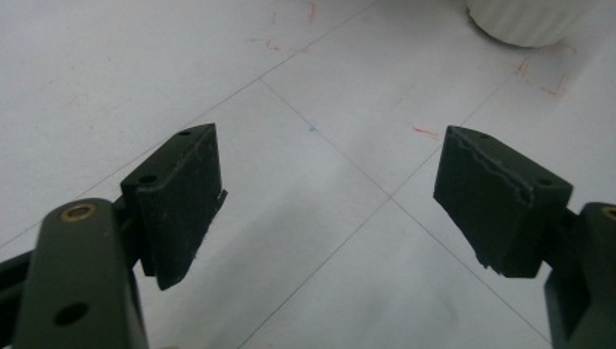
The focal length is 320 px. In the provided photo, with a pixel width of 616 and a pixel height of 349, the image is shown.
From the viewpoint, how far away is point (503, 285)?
0.427ft

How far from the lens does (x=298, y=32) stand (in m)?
0.189

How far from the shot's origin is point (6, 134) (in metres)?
0.150

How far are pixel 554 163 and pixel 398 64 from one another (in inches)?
3.72

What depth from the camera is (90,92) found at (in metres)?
0.163

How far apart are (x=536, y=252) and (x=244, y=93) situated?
14.4 centimetres

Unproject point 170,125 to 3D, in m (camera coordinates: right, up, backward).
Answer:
(-0.069, 0.024, -0.157)

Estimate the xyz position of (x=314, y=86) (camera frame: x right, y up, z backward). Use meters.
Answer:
(0.003, 0.048, -0.172)

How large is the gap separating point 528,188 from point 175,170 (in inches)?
3.05

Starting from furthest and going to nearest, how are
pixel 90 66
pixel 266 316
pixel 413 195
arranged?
pixel 90 66, pixel 413 195, pixel 266 316

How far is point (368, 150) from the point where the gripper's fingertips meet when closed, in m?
0.055

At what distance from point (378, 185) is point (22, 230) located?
0.154 m

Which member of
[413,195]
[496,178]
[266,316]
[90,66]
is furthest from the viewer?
[90,66]

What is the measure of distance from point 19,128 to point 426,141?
0.200 metres

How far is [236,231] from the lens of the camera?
0.135 meters

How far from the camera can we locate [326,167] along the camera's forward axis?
0.495 feet

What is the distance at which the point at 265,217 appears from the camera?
0.139 meters

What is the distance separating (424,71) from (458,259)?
10.6 cm

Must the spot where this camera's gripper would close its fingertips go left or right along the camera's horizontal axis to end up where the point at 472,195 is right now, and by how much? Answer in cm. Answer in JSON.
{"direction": "right", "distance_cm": 3.3}

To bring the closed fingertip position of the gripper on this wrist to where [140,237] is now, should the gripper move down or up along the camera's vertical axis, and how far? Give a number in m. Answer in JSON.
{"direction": "down", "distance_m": 0.020}

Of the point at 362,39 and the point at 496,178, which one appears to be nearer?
the point at 496,178

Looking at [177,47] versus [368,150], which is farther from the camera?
[177,47]

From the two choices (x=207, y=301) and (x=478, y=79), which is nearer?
(x=207, y=301)

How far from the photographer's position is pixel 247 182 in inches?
5.74

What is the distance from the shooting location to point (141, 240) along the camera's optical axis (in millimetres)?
77

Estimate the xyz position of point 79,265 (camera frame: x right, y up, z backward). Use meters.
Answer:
(-0.042, -0.017, -0.058)

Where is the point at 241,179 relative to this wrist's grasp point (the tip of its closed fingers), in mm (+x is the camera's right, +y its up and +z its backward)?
(-35, -7, -38)
